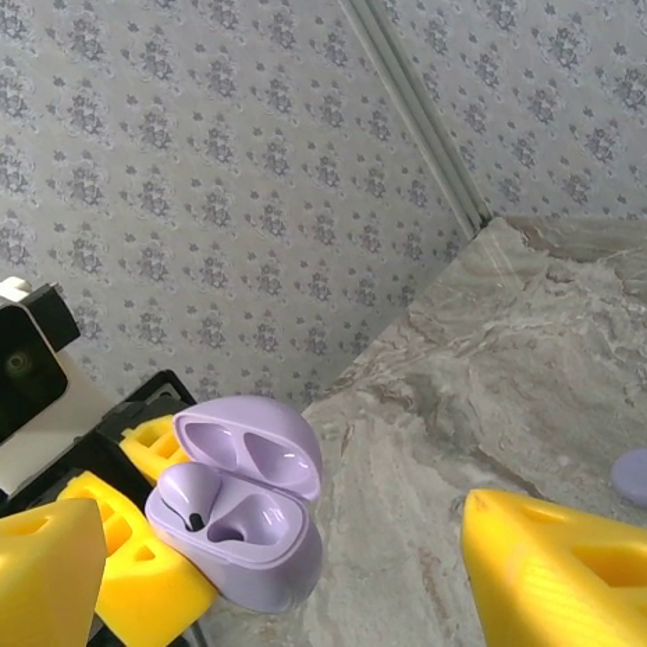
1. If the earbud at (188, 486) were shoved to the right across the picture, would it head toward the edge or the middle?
The middle
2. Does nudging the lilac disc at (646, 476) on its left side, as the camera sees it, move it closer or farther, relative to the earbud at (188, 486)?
Farther
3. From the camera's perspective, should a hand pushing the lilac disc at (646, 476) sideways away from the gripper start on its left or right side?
Left
